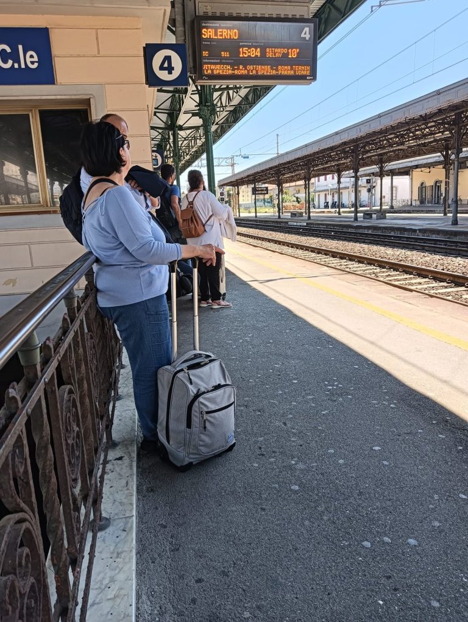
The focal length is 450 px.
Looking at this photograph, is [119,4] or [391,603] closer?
[391,603]

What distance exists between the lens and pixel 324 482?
2.36 meters

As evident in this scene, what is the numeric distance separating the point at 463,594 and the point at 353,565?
0.40 meters

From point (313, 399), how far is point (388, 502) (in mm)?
1207

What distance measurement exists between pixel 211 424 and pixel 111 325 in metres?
1.29

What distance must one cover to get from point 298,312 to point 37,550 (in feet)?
16.7

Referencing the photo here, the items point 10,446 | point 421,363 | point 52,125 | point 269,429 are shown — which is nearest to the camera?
point 10,446

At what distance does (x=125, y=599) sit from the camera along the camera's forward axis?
1.63 m

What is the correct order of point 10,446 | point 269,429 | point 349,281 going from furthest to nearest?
point 349,281 → point 269,429 → point 10,446

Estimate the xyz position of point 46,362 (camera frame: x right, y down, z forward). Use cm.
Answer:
(-58, 16, 139)

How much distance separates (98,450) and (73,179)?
1.86m

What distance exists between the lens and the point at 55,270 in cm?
567

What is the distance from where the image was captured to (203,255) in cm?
244

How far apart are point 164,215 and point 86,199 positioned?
2.93 meters

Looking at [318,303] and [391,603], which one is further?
[318,303]

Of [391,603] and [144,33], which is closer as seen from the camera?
[391,603]

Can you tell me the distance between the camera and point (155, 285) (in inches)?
93.1

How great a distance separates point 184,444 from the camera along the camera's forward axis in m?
2.37

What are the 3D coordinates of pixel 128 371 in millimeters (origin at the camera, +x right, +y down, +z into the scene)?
(-908, 516, 3861)

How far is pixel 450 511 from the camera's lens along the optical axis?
210 centimetres

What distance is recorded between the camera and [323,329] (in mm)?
5133

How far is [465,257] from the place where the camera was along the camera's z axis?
1157 centimetres

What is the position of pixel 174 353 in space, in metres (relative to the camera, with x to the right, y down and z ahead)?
(-0.39, 0.28, 2.93)
